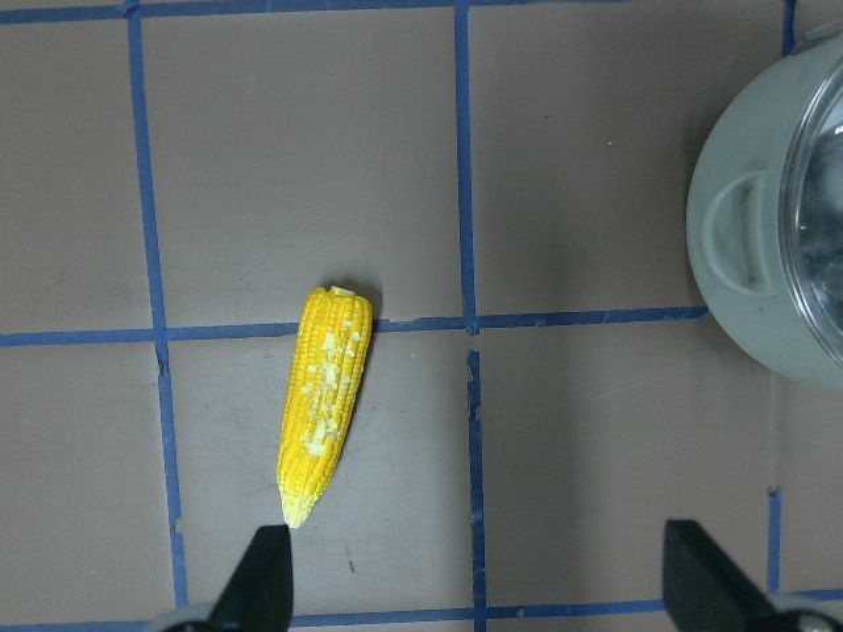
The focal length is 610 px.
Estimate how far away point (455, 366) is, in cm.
47.5
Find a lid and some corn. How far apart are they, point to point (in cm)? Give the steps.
Lid: at (821, 177), depth ≈ 42.3 cm
Corn: at (335, 328), depth ≈ 42.3 cm
Gap in the image plane ≈ 35.4 cm
Depth gap = 42.3 − 42.3 = 0.0 cm
Straight-line distance = √(gap in the image plane² + depth gap²) = √(35.4² + 0.0²) = 35.4 cm
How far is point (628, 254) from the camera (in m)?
0.467
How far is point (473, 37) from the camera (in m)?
0.449
